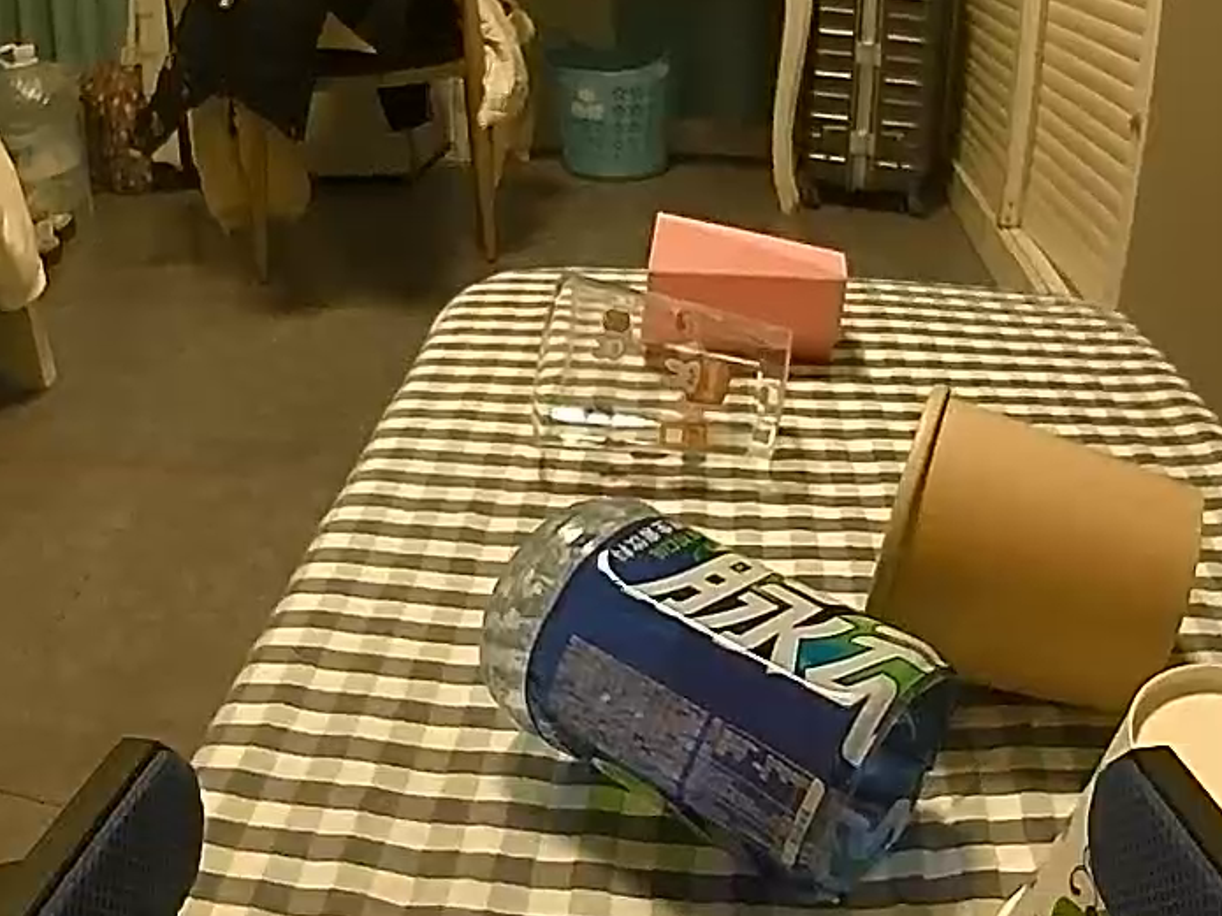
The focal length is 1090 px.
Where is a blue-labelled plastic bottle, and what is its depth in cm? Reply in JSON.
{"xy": [720, 700], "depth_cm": 23.6}
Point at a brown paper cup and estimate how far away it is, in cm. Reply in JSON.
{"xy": [1034, 549], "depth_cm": 27.7}
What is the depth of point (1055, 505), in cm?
28.0
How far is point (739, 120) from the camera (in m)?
2.668
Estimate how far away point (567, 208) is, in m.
2.404
